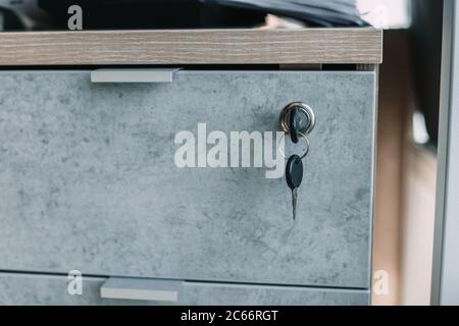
Across, is the key ring seen at (303, 138) bigger than 10 millimetres? Return JSON.

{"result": true}

Determine the length of the silver handle seen at (133, 75). (Unit: millimeters) Return JSON.

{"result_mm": 66}

Where along the depth axis is the key ring seen at (303, 138), counting from the camera (millimeters)? Return JSON.

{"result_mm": 684}

i need the depth for the silver handle seen at (133, 75)
(Unit: millimeters) Return JSON.

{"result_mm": 686}

